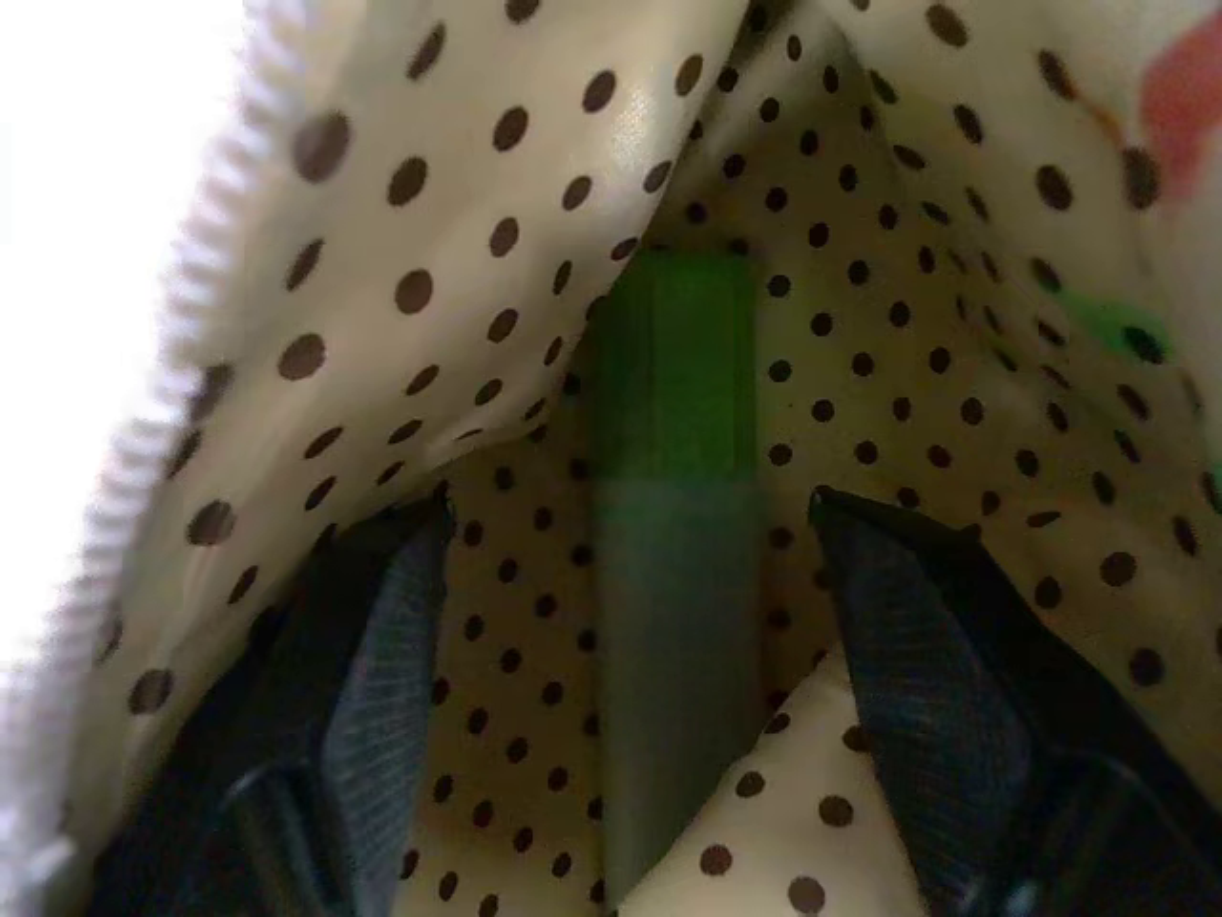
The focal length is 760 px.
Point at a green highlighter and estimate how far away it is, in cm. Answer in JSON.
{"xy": [667, 518], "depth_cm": 11.7}
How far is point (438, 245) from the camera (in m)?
0.066
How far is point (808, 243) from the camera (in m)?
0.122
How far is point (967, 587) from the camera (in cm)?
7.2
